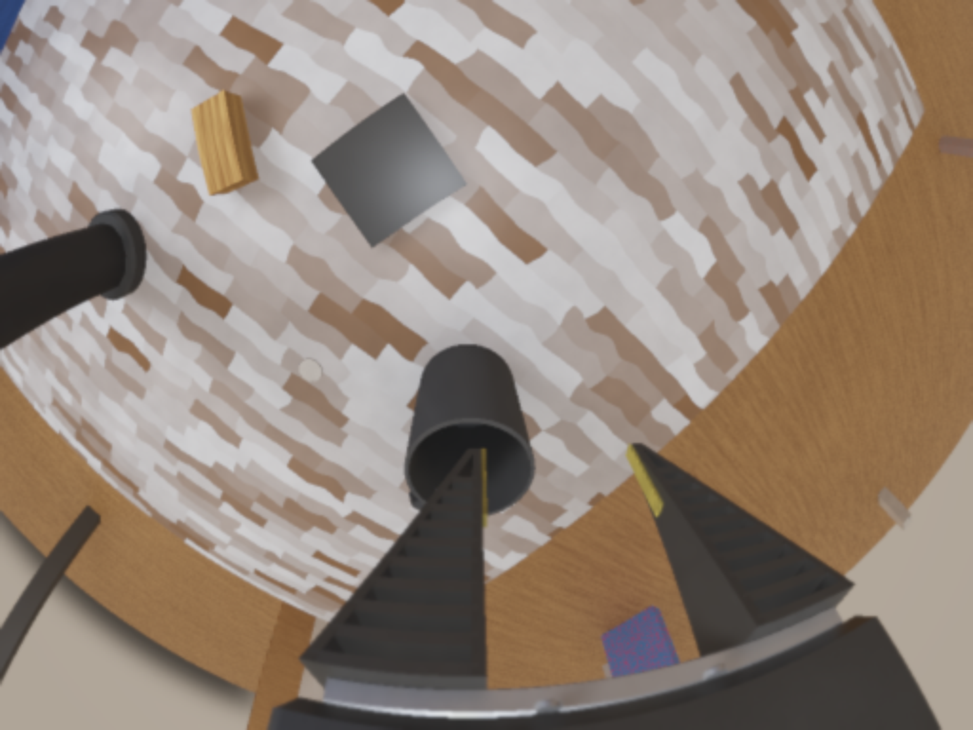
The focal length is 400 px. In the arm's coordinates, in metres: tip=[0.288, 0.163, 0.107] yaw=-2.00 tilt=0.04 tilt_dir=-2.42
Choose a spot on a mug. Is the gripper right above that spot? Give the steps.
Mug: pixel (460, 398)
Where the gripper would land: (505, 303)
Error right in the image ~ -0.036 m
Error up in the image ~ -0.034 m
Image right, in the arm's axes = (cos(yaw), sin(yaw)) = (cos(-2.00), sin(-2.00)) = (-0.416, -0.909)
Image up, in the arm's axes = (-sin(yaw), cos(yaw)) = (0.909, -0.416)
Move = error right * image right + error up * image up = -0.036 * (-0.416, -0.909) + (-0.034) * (0.909, -0.416) = (-0.016, 0.047) m
Goal = tip + move = (0.288, 0.163) + (-0.016, 0.047) = (0.272, 0.210) m
Length of the move = sqrt((-0.016)**2 + 0.047**2) = 0.050 m
Lined up (within 0.02 m)? 0.050 >= 0.02, so no
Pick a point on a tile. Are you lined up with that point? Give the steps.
Tile: pixel (388, 170)
Where the gripper would land: (505, 303)
Error right in the image ~ -0.086 m
Error up in the image ~ 0.107 m
Image right, in the arm's axes = (cos(yaw), sin(yaw)) = (cos(-2.00), sin(-2.00)) = (-0.416, -0.909)
Image up, in the arm's axes = (-sin(yaw), cos(yaw)) = (0.909, -0.416)
Move = error right * image right + error up * image up = -0.086 * (-0.416, -0.909) + 0.107 * (0.909, -0.416) = (0.133, 0.034) m
Goal = tip + move = (0.288, 0.163) + (0.133, 0.034) = (0.421, 0.197) m
Length of the move = sqrt(0.133**2 + 0.034**2) = 0.137 m
Lined up (within 0.02 m)? 0.137 >= 0.02, so no
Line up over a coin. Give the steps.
Coin: pixel (310, 369)
Where the gripper would land: (505, 303)
Error right in the image ~ -0.169 m
Error up in the image ~ -0.053 m
Image right, in the arm's axes = (cos(yaw), sin(yaw)) = (cos(-2.00), sin(-2.00)) = (-0.416, -0.909)
Image up, in the arm's axes = (-sin(yaw), cos(yaw)) = (0.909, -0.416)
Move = error right * image right + error up * image up = -0.169 * (-0.416, -0.909) + (-0.053) * (0.909, -0.416) = (0.022, 0.176) m
Goal = tip + move = (0.288, 0.163) + (0.022, 0.176) = (0.310, 0.339) m
Length of the move = sqrt(0.022**2 + 0.176**2) = 0.177 m
Lined up before moving (within 0.02 m)? 0.177 >= 0.02, so no
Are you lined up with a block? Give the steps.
Block: pixel (223, 143)
Where the gripper would land: (505, 303)
Error right in the image ~ -0.212 m
Error up in the image ~ 0.145 m
Image right, in the arm's axes = (cos(yaw), sin(yaw)) = (cos(-2.00), sin(-2.00)) = (-0.416, -0.909)
Image up, in the arm's axes = (-sin(yaw), cos(yaw)) = (0.909, -0.416)
Move = error right * image right + error up * image up = -0.212 * (-0.416, -0.909) + 0.145 * (0.909, -0.416) = (0.220, 0.132) m
Goal = tip + move = (0.288, 0.163) + (0.220, 0.132) = (0.508, 0.295) m
Length of the move = sqrt(0.220**2 + 0.132**2) = 0.257 m
Lined up (within 0.02 m)? 0.257 >= 0.02, so no
